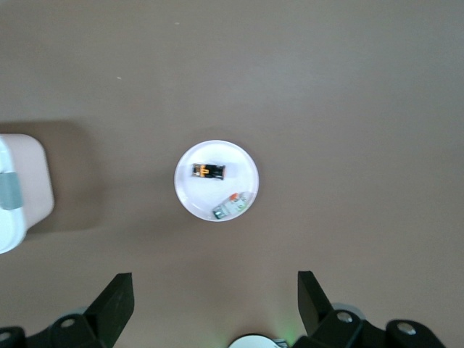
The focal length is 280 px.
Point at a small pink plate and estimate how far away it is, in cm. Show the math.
Location: (187, 196)
Edge pixels: (174, 180), (259, 180)
Size in the image = 259 - 174 = 85 px
Real size: about 19.0 cm
Distance = focal length * real size / size in the image = 280 * 19.0 / 85 = 62.6 cm
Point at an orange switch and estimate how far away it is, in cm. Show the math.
Location: (206, 171)
Edge pixels: (193, 169), (223, 172)
Size in the image = sqrt((223 - 193)^2 + (172 - 169)^2) = 30 px
Real size: about 6.6 cm
Distance = focal length * real size / size in the image = 280 * 6.6 / 30 = 61.6 cm
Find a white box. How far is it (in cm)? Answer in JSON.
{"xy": [22, 188], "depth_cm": 52.3}
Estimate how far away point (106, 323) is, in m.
0.119
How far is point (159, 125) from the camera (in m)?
0.618
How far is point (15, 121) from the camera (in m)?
0.617
